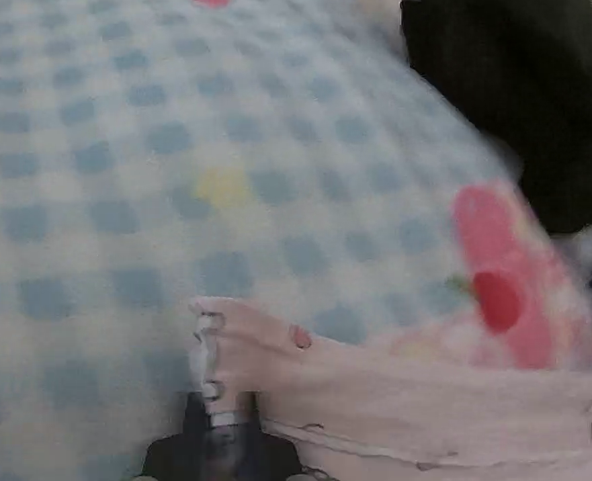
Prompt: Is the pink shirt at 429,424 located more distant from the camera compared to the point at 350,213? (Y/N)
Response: N.

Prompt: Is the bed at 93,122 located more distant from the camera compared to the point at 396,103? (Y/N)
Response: N.

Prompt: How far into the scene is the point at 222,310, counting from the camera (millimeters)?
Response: About 111mm.

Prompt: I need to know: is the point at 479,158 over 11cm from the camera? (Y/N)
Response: Y.

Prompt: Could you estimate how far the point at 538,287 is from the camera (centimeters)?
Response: About 19.4cm.

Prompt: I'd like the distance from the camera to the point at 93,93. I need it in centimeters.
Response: About 15.2cm.

